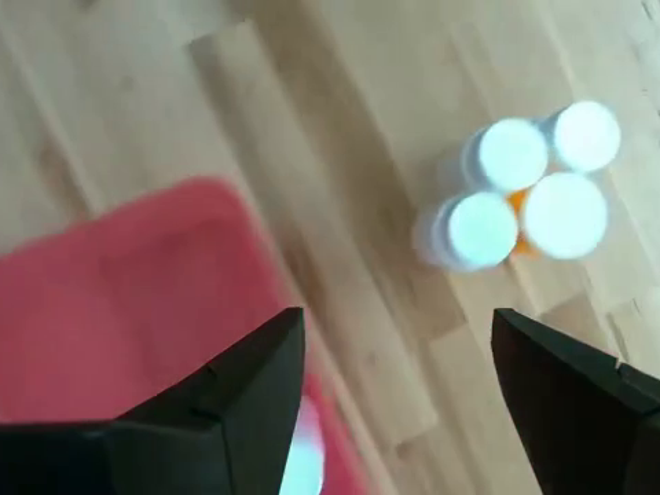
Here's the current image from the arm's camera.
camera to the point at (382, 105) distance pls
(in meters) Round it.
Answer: 0.28 meters
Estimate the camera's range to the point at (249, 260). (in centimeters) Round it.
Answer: 27 centimeters
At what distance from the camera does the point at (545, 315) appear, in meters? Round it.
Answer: 0.28 meters
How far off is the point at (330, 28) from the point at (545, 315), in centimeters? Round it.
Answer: 23 centimeters
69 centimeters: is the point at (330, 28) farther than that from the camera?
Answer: no
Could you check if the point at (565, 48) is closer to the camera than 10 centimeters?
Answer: no
